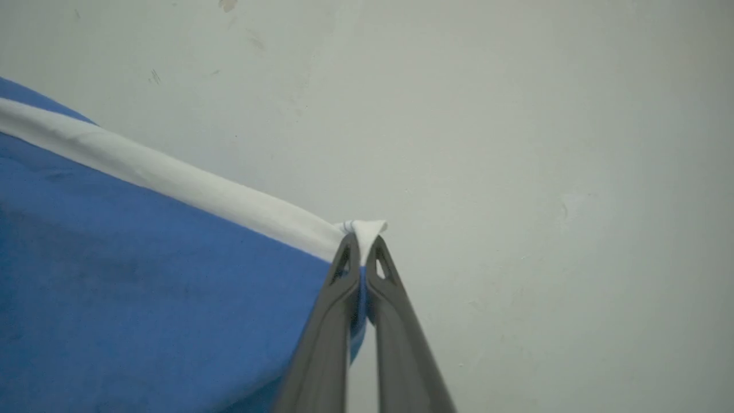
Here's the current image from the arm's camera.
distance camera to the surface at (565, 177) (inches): 10.6
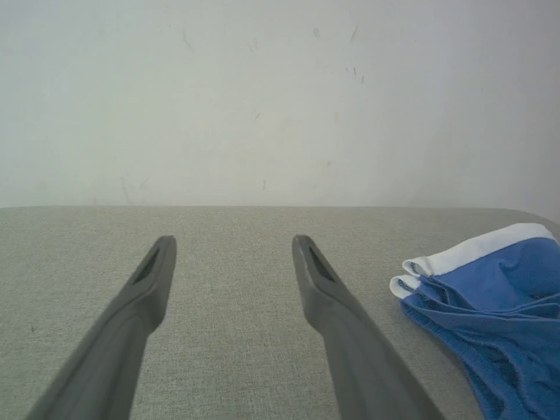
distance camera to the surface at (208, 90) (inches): 18.3
